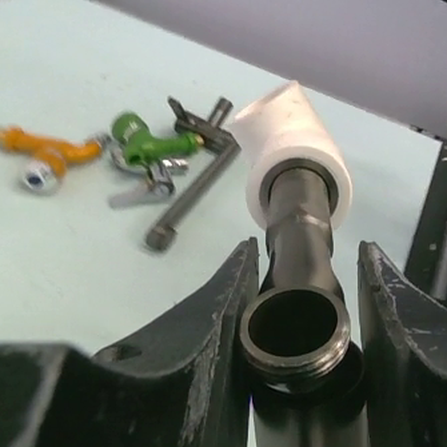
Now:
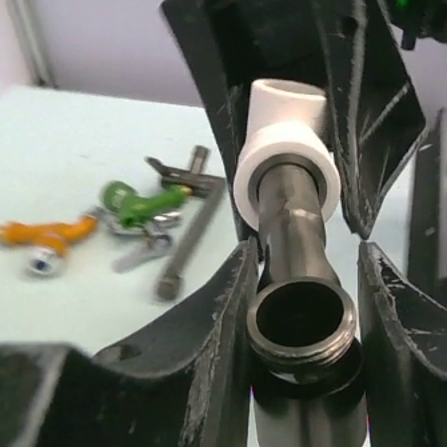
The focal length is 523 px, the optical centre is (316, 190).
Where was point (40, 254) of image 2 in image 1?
[37, 169]
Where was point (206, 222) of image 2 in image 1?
[212, 179]
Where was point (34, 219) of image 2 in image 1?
[38, 129]
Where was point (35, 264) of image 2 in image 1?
[29, 178]
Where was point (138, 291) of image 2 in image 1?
[129, 233]
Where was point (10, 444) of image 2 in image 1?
on the gripper
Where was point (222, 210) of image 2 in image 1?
[231, 170]
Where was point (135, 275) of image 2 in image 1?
[129, 215]
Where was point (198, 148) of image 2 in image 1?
[221, 100]
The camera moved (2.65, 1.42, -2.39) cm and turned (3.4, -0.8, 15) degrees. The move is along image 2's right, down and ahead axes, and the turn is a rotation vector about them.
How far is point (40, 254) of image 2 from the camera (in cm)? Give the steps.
Same point in image 1: (37, 169)
Lens distortion: small
Corrected for the turn = (37, 169) rotated by (-3.4, 0.8, -15) degrees = (53, 271)
Shift in y = 271 − 254 = 17 px
Pixels from centre = 271 − 190 = 81 px
Depth = (focal length × move down − pixels from centre × move ahead) / shift = (523 × 1.42 − 81 × (-2.39)) / 17 = (742.66 − (-193.59)) / 17 = 936.25 / 17 = 55.1 cm
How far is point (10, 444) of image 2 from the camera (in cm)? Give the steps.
Same point in image 1: it moves with the camera, so can't triangulate
Depth by eye ≈ 3.1 cm
